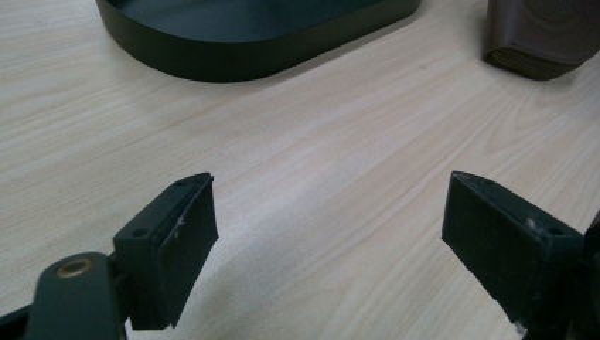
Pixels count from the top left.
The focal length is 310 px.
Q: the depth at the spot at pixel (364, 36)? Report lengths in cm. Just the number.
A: 24.5
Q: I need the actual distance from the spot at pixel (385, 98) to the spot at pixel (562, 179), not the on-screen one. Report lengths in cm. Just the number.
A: 13.0
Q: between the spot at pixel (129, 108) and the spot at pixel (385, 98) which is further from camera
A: spot at pixel (385, 98)
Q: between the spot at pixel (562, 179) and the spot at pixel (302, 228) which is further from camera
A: spot at pixel (562, 179)
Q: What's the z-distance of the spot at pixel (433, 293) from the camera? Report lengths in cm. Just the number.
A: 14.8
